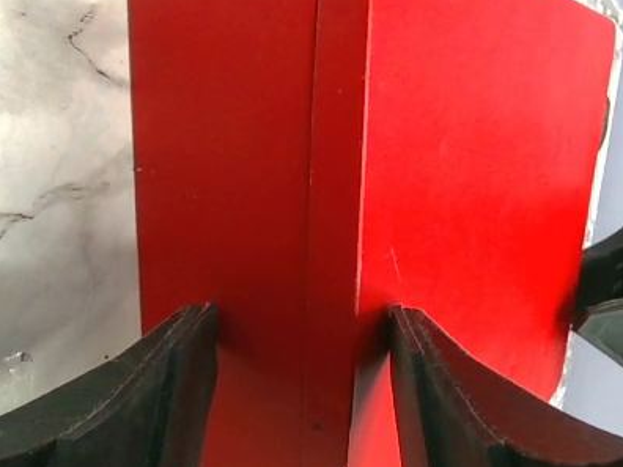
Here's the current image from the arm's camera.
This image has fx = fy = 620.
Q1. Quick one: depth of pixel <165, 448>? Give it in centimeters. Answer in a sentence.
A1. The camera is separated from pixel <165, 448> by 10.2 cm.

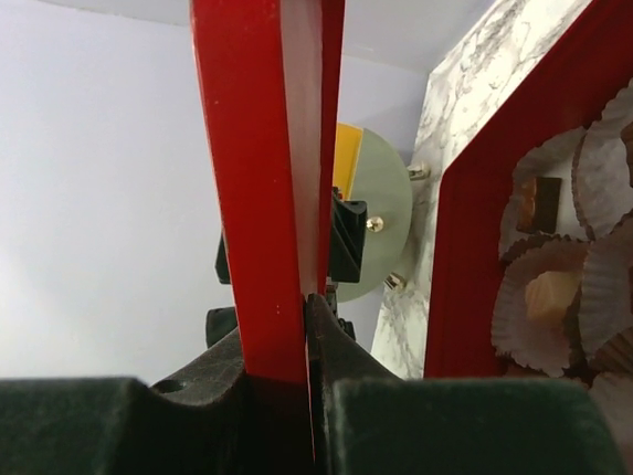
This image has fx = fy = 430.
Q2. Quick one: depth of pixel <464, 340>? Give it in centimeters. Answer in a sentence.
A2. The camera is separated from pixel <464, 340> by 27.6 cm.

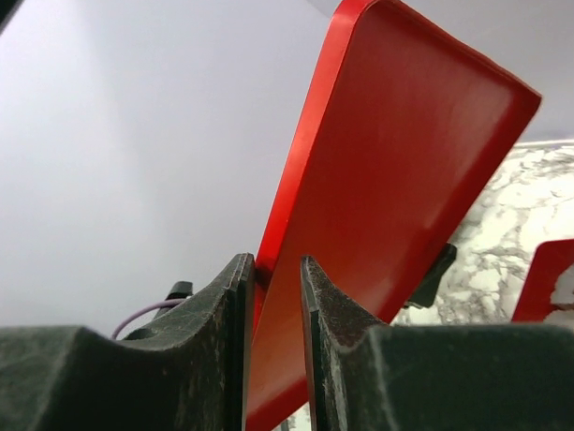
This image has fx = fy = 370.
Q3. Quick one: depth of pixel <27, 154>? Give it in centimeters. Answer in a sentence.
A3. The camera is separated from pixel <27, 154> by 76.3 cm.

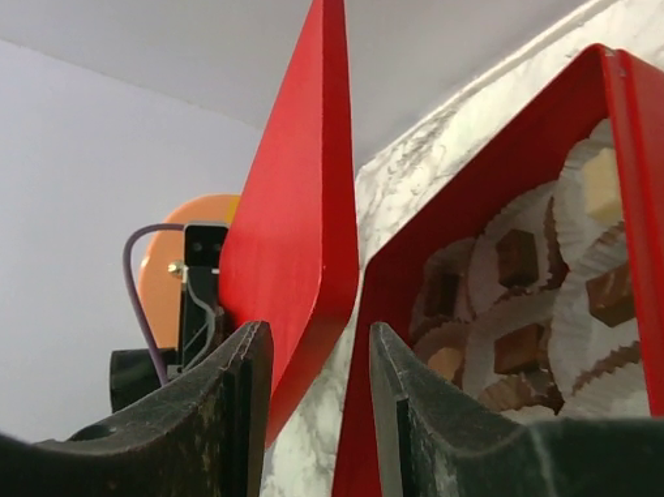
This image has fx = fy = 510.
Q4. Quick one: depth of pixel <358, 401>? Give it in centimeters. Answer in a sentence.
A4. The camera is separated from pixel <358, 401> by 36.4 cm.

